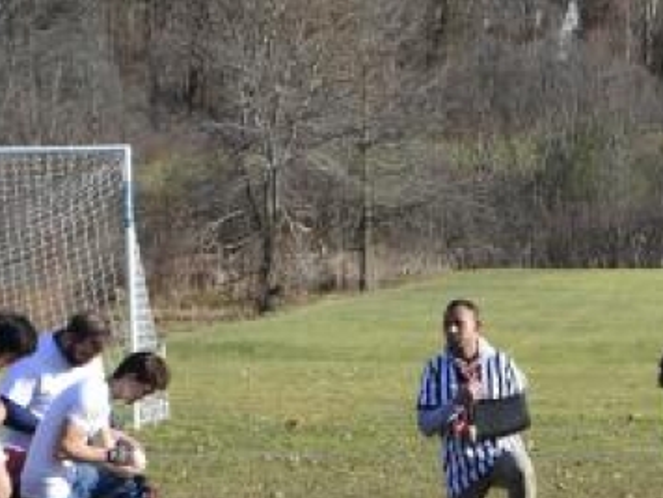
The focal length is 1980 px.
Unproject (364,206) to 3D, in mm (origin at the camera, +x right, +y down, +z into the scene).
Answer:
(844, -1100, 51131)

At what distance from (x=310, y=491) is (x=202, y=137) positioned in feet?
115

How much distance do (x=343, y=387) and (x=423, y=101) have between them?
3195 centimetres

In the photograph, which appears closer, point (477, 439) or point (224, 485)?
point (477, 439)

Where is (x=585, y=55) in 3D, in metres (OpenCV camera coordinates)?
(8.37, -6.37, 65.28)

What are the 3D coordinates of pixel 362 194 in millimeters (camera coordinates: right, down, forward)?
(797, -1389, 51208)

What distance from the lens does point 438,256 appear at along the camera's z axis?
54.4 metres

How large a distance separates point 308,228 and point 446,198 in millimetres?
6287

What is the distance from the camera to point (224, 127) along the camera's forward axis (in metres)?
48.6

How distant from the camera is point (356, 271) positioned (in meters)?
50.7

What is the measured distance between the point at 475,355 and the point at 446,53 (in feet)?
186

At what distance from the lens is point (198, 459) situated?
18.1m

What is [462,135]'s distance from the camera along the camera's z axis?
59.9 meters

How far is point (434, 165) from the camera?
5487cm

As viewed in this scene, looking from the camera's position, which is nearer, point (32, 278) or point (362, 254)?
point (32, 278)

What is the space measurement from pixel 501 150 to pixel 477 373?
4692 cm

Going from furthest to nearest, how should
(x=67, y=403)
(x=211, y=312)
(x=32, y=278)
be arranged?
1. (x=211, y=312)
2. (x=32, y=278)
3. (x=67, y=403)

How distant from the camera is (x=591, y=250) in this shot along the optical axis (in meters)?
56.1

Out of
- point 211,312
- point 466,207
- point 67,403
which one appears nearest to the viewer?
point 67,403

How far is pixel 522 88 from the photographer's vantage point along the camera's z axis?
6111 centimetres

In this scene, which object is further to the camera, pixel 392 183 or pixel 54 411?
pixel 392 183

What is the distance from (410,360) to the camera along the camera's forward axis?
28.2m

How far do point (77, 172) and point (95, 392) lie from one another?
72.6 ft
